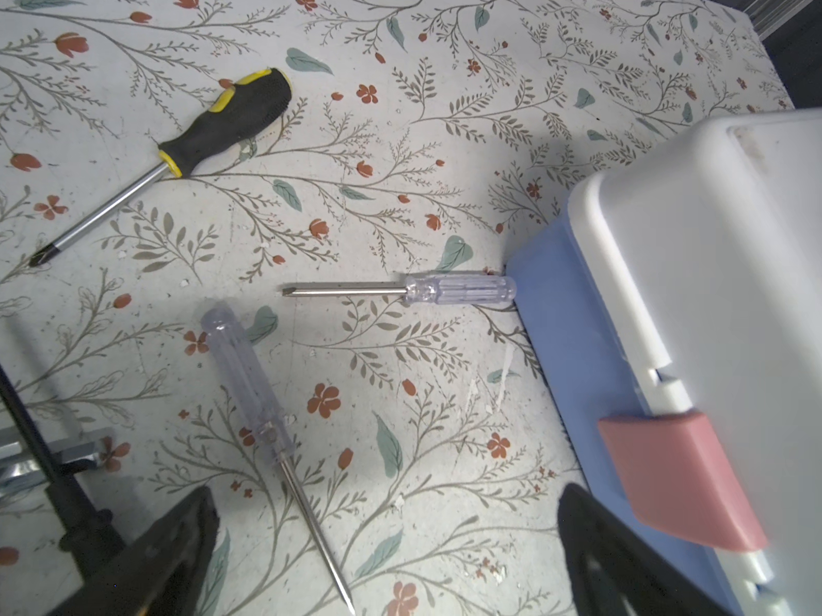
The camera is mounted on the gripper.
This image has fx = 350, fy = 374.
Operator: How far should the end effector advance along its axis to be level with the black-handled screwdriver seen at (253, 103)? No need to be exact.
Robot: 6 inches
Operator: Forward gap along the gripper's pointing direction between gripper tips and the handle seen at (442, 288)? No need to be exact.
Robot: 5 inches
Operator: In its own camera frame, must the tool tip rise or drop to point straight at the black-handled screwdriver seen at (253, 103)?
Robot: up
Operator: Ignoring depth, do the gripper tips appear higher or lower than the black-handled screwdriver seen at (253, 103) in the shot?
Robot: lower
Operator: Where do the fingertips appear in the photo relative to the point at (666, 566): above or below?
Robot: above
